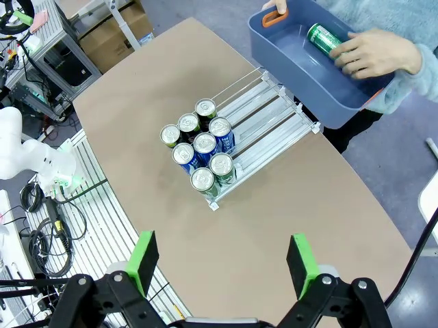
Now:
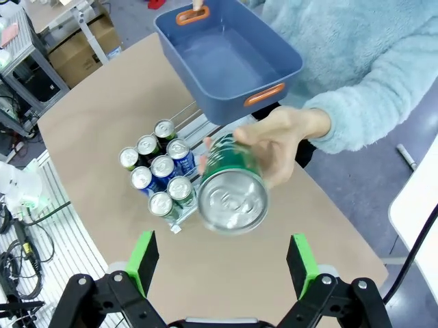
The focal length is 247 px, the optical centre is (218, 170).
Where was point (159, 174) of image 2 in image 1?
[201, 150]
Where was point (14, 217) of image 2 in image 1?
[46, 195]
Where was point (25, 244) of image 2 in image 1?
[57, 222]
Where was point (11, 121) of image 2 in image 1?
[41, 105]
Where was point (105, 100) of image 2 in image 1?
[143, 81]
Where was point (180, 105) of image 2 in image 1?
[219, 87]
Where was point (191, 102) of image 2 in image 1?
[231, 84]
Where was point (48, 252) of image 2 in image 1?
[80, 230]
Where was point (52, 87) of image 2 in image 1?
[83, 71]
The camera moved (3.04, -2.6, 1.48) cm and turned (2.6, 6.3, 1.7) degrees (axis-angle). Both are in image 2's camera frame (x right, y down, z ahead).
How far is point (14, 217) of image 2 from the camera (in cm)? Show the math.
Same point in image 1: (46, 195)
Lens distortion: too large to triangulate
Depth by eye: about 75.8 cm
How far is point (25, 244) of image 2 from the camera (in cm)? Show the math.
Same point in image 1: (57, 222)
Lens distortion: too large to triangulate
Depth by eye: about 71.4 cm
